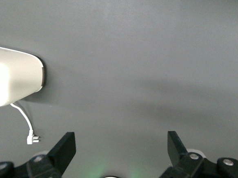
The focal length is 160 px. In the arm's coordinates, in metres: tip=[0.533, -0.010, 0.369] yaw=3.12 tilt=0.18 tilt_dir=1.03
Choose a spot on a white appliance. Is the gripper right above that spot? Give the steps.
White appliance: at (20, 78)
Going straight down, the gripper lands at: (138, 73)
Gap right in the picture ≈ -0.325 m
Gap up in the picture ≈ 0.009 m (measured in the arm's xy plane; from this camera angle, the point appears below the landing spot)
Picture right, in the arm's axes = (cos(yaw), sin(yaw)) = (cos(3.12), sin(3.12)) = (-1.000, 0.022)
Picture up, in the arm's axes = (-sin(yaw), cos(yaw)) = (-0.022, -1.000)
Move = gap right × picture right + gap up × picture up = -0.325 × (-1.000, 0.022) + 0.009 × (-0.022, -1.000) = (0.325, -0.016) m
Target = tip + move = (0.533, -0.010) + (0.325, -0.016) = (0.858, -0.026) m
Length of the move = √(0.325² + (-0.016)²) = 0.325 m
Lined up (within 0.02 m)? 0.325 ≥ 0.02, so no
